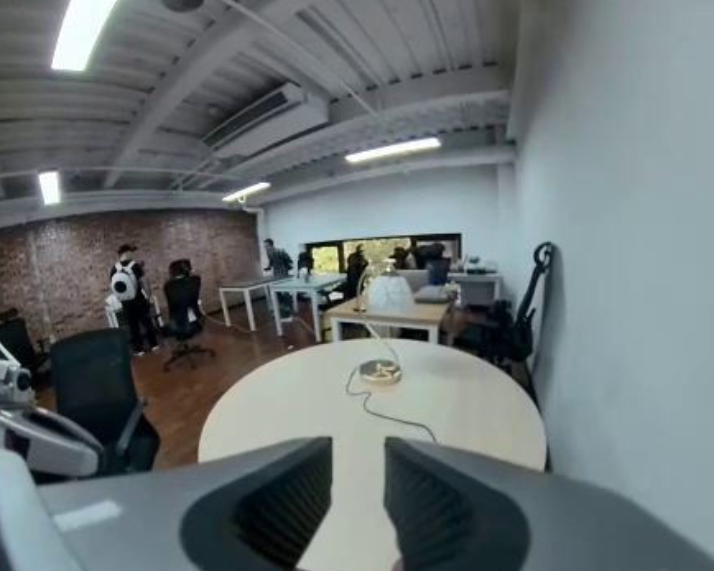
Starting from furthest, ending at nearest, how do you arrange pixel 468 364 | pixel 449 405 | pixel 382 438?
1. pixel 468 364
2. pixel 449 405
3. pixel 382 438

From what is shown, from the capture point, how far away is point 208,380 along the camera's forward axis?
223.0 centimetres

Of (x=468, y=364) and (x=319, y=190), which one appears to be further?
(x=319, y=190)

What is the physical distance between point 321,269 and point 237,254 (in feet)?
6.61

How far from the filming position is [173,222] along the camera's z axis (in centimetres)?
433.2

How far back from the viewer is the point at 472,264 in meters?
3.21

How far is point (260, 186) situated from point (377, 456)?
4.49 m

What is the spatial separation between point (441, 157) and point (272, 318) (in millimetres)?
3836

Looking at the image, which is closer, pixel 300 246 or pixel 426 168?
pixel 426 168

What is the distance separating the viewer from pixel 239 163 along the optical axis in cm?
355.4

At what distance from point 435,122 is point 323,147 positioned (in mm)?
1808

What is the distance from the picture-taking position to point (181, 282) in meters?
2.43

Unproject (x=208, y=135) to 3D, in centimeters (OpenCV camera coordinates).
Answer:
(-172.2, -181.0, 252.3)

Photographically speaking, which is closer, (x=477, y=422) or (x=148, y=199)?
(x=477, y=422)

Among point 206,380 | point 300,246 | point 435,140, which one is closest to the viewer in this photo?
point 206,380

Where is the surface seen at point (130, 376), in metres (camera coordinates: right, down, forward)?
(-1.017, 0.367, 0.835)

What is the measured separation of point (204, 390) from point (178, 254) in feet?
11.69

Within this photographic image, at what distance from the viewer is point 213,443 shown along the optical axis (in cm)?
50.4

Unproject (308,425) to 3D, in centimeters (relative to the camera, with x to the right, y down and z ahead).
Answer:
(-13.0, 36.5, 58.3)

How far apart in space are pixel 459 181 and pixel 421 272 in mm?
2496

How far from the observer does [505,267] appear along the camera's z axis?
10.857ft

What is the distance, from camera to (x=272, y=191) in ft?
16.04

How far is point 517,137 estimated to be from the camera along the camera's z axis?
2.58m
